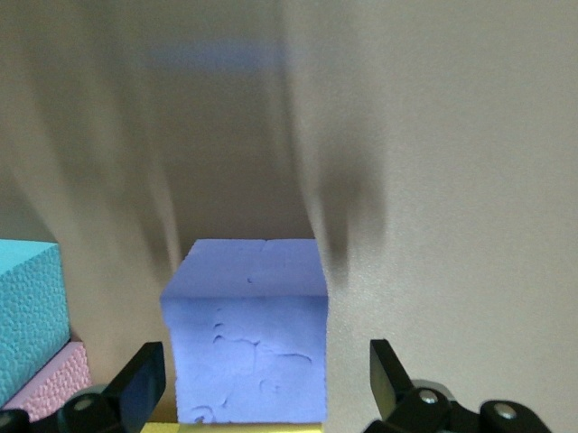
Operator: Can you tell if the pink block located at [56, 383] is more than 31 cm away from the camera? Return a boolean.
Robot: False
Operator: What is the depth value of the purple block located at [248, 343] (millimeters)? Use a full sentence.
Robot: Seen from the camera, the purple block located at [248, 343] lies at a depth of 130 mm.
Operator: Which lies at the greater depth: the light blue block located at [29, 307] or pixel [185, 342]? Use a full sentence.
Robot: Ranking the light blue block located at [29, 307] and pixel [185, 342] by depth, the farther comes out as the light blue block located at [29, 307].
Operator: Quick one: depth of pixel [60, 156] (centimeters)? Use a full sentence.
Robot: From the viewpoint of this photo, pixel [60, 156] is 17.3 cm away.
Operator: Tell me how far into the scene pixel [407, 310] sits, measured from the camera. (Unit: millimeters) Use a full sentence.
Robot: Seen from the camera, pixel [407, 310] lies at a depth of 196 mm.
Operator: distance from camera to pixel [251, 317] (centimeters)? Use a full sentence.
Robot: Pixel [251, 317] lies at roughly 12.8 cm from the camera.
